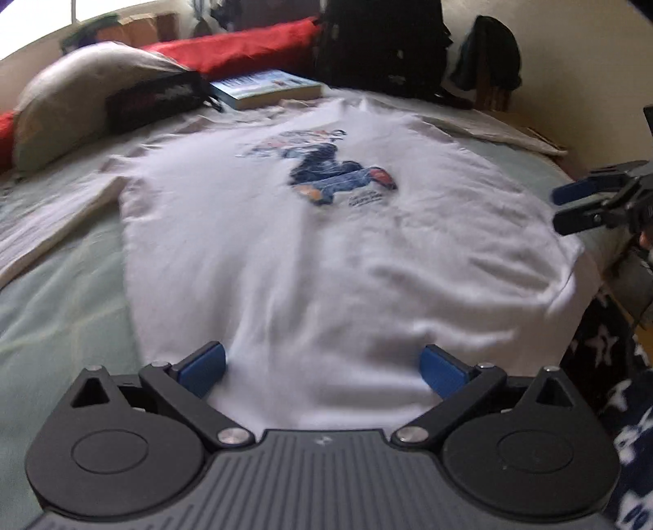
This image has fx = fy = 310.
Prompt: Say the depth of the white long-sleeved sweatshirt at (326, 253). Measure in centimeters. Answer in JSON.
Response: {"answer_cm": 19.7}

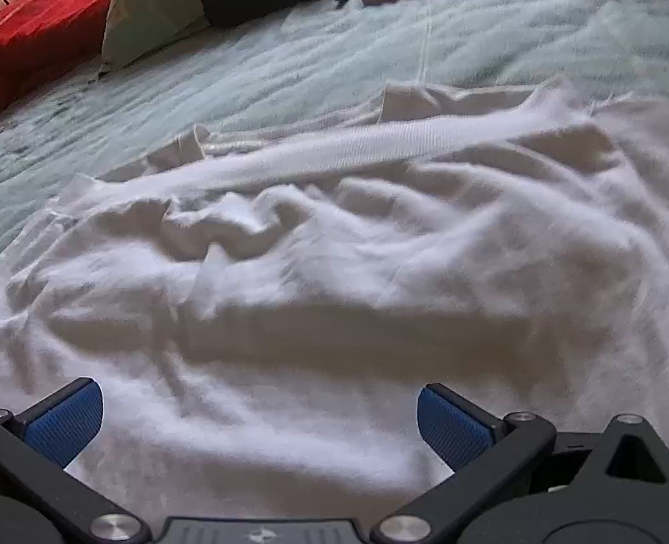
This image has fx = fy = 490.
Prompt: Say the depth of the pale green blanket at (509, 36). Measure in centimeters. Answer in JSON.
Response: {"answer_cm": 33.8}

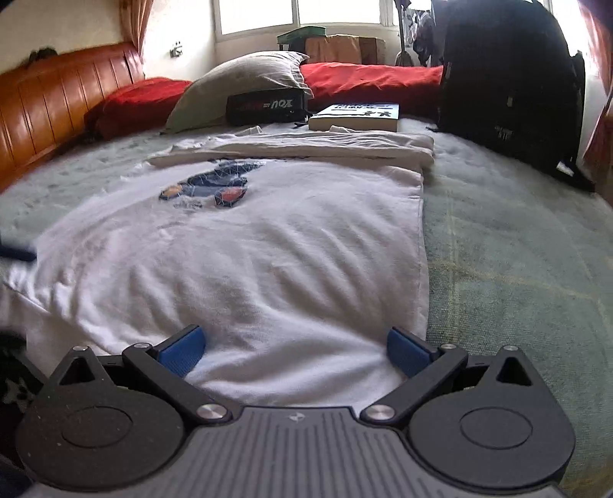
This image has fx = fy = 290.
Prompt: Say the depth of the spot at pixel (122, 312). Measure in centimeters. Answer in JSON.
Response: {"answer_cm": 15.9}

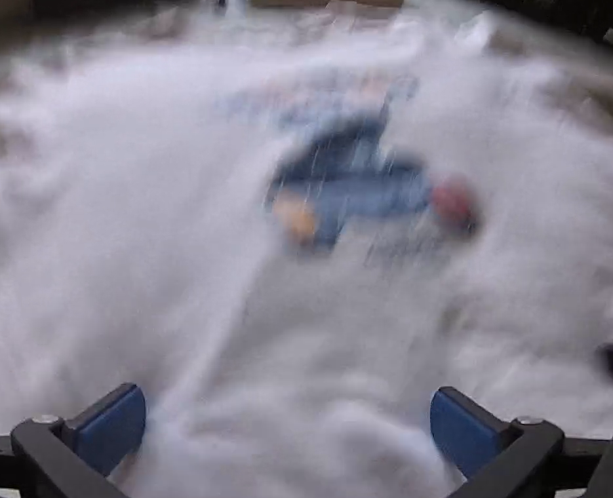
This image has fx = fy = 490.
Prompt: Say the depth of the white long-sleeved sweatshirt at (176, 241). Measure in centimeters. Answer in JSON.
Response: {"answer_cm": 19.7}

